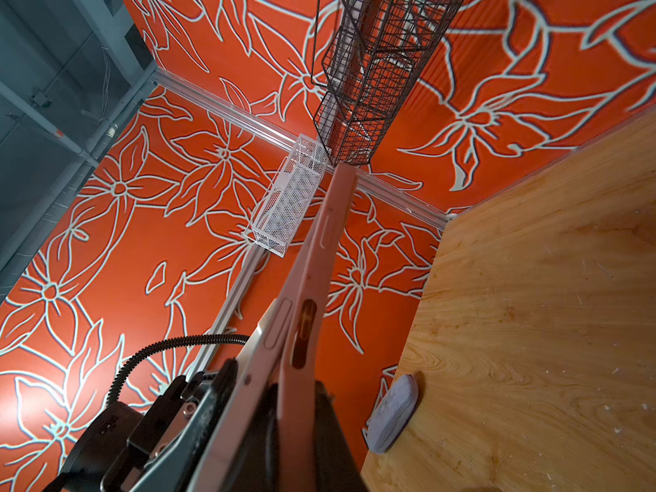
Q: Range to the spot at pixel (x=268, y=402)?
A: 7.5 centimeters
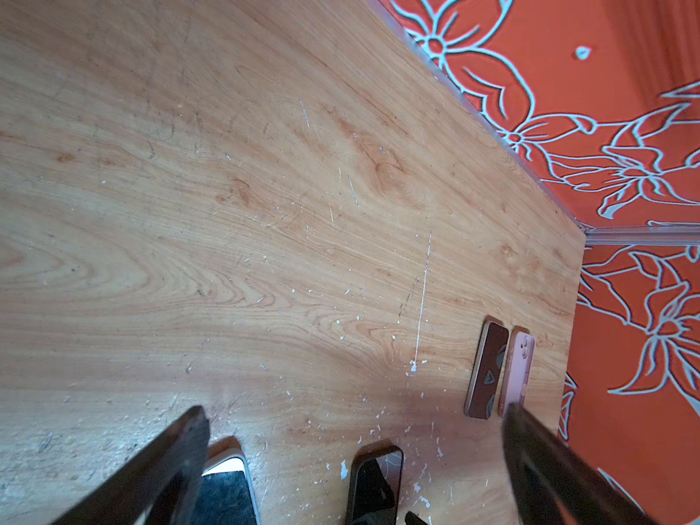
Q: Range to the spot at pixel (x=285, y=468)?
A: 29.9 centimeters
